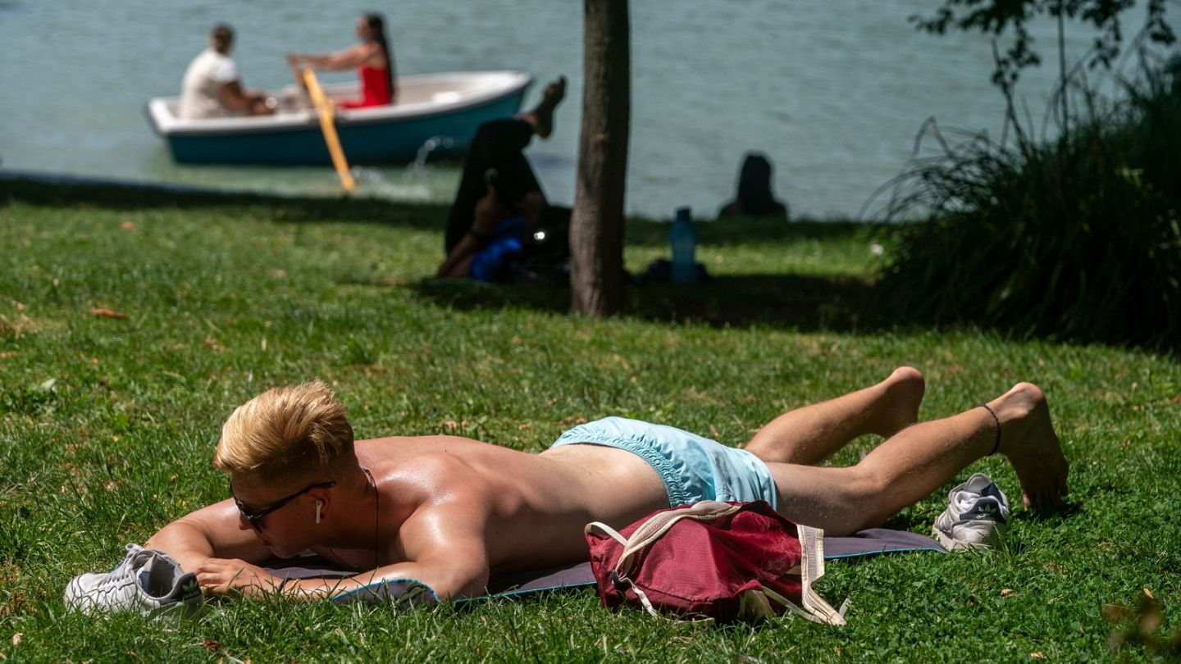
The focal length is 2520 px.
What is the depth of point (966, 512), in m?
8.516
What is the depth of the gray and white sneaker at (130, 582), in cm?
666.4
